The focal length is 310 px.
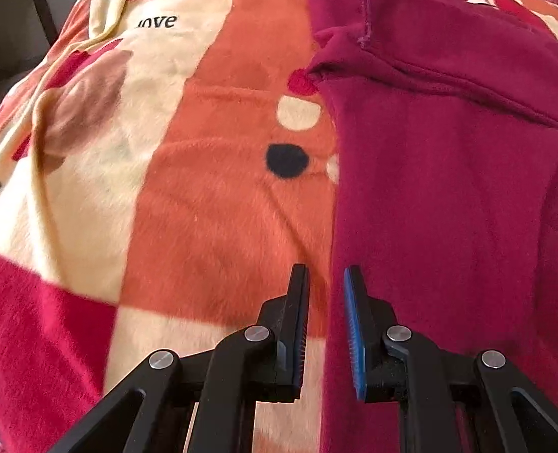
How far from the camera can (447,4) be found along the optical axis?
20.7 centimetres

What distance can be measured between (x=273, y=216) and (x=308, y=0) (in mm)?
212

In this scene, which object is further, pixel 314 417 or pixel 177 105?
pixel 177 105

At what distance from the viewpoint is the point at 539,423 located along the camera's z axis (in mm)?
41

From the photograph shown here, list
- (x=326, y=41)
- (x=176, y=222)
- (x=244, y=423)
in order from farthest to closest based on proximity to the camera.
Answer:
(x=326, y=41)
(x=176, y=222)
(x=244, y=423)

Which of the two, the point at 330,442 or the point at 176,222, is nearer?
the point at 330,442

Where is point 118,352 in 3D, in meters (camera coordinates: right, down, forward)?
(-0.092, 0.071, 0.148)

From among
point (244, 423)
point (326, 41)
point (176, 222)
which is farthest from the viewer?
point (326, 41)

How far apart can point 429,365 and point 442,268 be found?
0.376 feet

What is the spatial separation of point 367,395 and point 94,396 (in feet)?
0.497

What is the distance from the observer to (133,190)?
18.4 centimetres

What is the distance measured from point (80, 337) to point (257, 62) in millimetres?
237

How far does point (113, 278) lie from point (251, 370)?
5.13 inches

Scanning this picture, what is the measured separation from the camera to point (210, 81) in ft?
0.721

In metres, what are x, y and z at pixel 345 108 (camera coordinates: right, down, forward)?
(0.046, -0.084, 0.206)

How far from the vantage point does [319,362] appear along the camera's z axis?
0.504 feet

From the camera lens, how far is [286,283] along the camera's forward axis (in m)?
0.170

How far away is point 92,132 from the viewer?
0.640ft

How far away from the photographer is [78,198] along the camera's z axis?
0.177 metres

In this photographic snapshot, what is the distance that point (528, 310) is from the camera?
0.145 metres

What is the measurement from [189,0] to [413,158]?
0.280m

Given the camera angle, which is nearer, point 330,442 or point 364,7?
point 330,442

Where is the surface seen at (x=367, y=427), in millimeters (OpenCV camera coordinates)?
(42, 108, 134)
